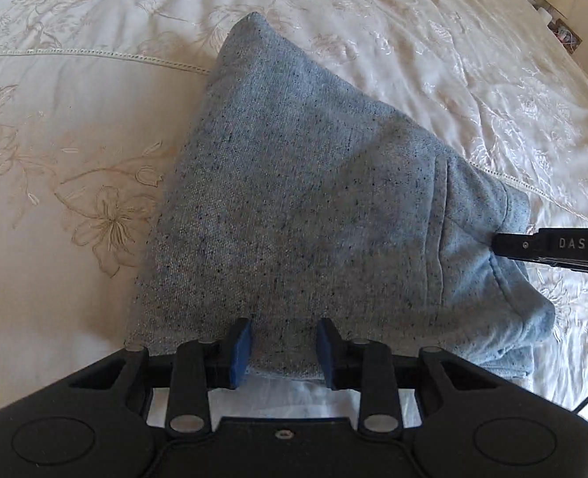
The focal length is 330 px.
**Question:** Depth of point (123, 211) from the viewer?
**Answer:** 17.7 centimeters

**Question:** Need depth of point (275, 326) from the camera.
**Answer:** 15.3 centimeters

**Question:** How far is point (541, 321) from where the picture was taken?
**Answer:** 16.8 centimeters

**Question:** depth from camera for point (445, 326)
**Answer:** 17.6 centimeters

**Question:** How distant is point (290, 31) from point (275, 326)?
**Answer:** 27.0 centimeters

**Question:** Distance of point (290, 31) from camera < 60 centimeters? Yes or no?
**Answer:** yes

